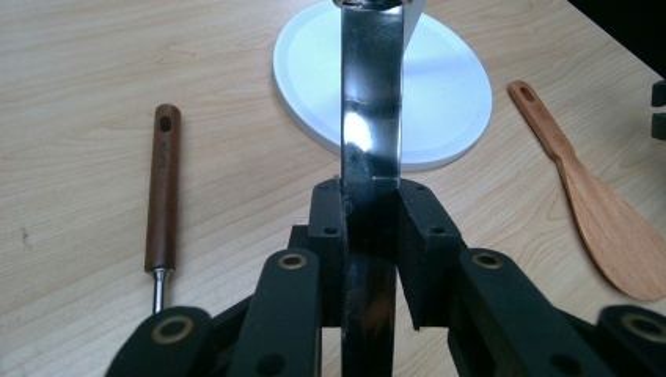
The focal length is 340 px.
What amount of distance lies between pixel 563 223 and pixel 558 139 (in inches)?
3.33

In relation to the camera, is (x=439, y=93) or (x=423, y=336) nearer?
(x=423, y=336)

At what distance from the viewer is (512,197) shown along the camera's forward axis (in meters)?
0.28

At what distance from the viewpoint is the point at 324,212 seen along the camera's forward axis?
85 millimetres

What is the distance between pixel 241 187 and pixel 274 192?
24 mm

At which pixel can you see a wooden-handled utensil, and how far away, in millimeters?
[164, 192], 219 millimeters

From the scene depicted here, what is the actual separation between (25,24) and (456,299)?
1.279 feet

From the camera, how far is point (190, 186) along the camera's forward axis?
242 mm

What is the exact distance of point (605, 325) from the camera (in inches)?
2.18

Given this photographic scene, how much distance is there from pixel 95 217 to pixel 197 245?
68 mm

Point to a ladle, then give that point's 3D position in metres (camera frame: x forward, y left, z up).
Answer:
[371, 101], at (0.094, -0.010, 0.024)

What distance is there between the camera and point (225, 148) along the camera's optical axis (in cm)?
26.1

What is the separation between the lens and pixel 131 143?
249 mm

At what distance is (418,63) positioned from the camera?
1.077ft

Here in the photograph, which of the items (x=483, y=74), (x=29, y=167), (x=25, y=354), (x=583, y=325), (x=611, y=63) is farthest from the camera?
(x=611, y=63)

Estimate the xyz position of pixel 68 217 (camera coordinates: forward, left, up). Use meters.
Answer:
(0.217, 0.170, -0.019)

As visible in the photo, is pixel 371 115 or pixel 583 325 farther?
pixel 371 115

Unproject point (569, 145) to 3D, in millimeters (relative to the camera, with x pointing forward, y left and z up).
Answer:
(314, -219, 40)

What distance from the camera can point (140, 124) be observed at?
258mm
